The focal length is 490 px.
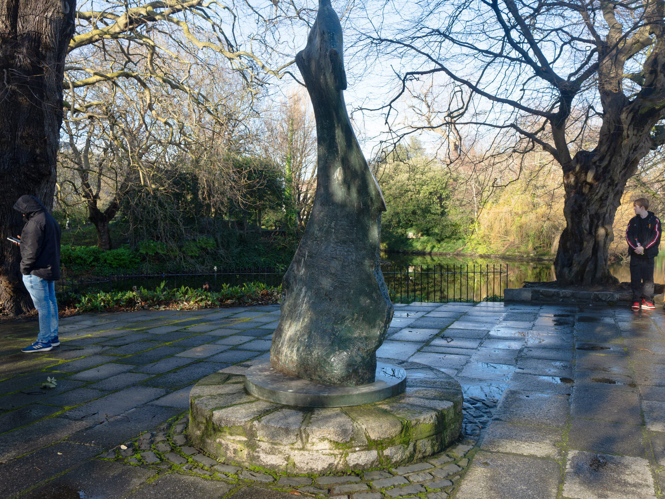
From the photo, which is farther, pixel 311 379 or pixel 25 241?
pixel 25 241

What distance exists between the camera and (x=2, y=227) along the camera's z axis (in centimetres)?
837

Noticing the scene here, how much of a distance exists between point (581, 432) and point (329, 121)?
9.61 feet

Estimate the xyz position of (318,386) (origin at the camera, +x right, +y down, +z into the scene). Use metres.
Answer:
(-0.10, 0.97, 3.51)

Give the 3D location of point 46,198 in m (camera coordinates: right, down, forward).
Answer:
(-5.09, -0.91, 8.76)

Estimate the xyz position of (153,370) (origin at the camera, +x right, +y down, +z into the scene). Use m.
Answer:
(-1.91, 1.28, 5.24)

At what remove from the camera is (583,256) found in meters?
11.0

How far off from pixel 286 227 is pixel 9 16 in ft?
54.2

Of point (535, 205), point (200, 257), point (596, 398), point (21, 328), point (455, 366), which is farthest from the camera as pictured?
point (535, 205)

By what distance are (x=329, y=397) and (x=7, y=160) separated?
771 cm

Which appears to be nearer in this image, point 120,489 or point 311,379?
point 120,489

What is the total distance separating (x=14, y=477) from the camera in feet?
9.60

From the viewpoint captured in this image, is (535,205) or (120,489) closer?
(120,489)

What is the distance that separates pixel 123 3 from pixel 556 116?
8899 mm

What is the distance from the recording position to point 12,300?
8445mm

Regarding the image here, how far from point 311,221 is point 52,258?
3.94m

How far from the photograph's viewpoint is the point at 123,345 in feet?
21.0

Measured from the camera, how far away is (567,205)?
11219 millimetres

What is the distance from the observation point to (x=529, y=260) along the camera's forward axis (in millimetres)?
25453

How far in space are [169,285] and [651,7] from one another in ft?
46.3

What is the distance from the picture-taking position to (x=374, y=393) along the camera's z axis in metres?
3.44

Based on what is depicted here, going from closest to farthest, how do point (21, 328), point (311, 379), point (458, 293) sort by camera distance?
point (311, 379), point (21, 328), point (458, 293)

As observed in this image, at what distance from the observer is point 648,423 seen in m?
3.70
